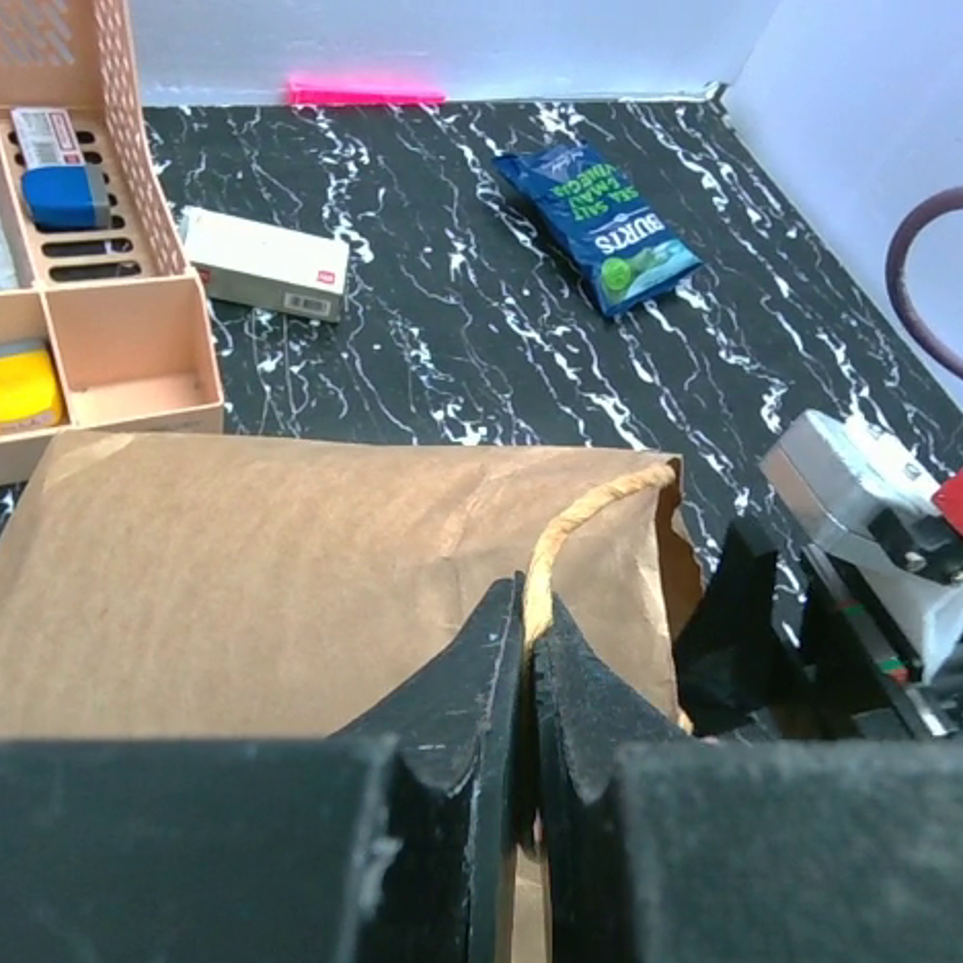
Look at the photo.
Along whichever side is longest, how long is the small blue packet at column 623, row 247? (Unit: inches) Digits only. 6.8
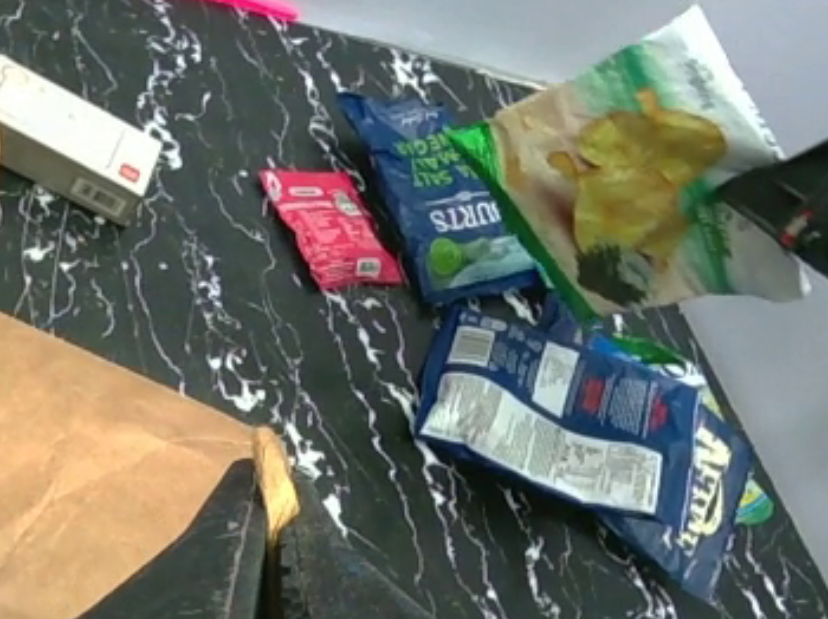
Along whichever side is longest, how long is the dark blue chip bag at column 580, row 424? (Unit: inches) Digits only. 7.5
